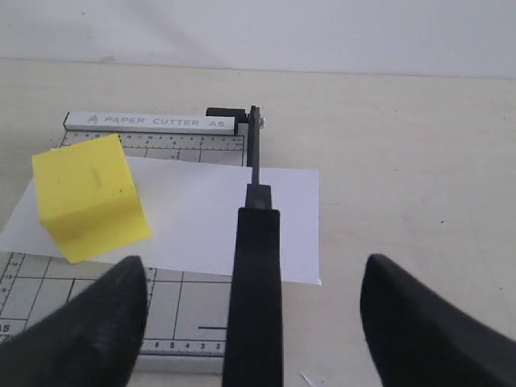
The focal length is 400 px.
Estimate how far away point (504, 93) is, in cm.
48.5
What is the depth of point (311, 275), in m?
0.333
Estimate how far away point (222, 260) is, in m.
0.302
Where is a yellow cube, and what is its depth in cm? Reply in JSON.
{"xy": [92, 214], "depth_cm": 26.7}
